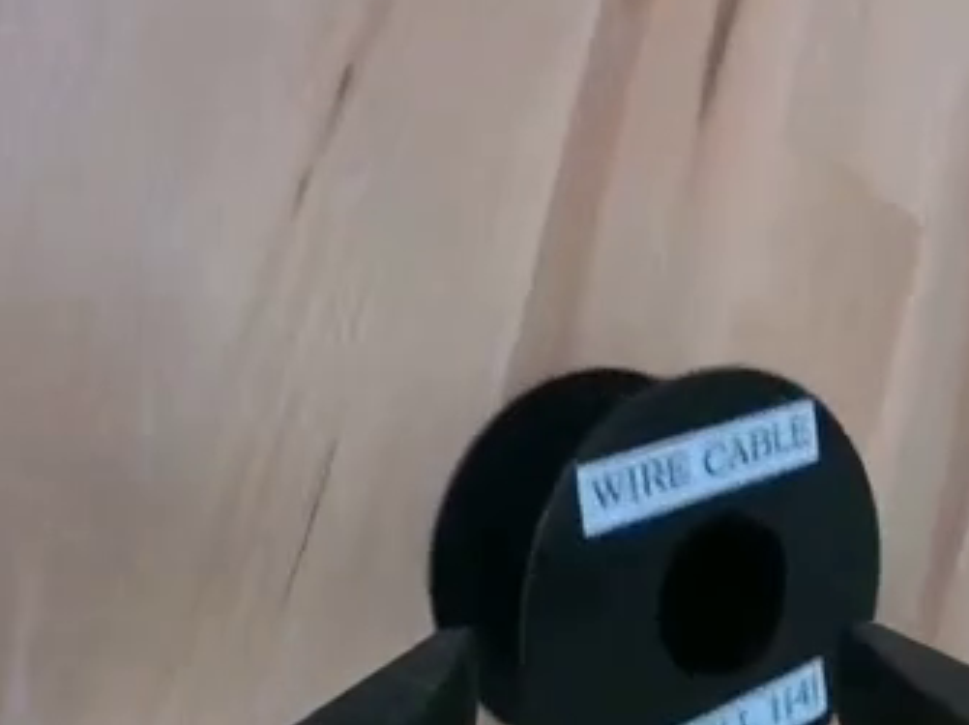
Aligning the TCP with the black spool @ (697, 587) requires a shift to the right.
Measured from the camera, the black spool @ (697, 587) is 14.8 cm away.
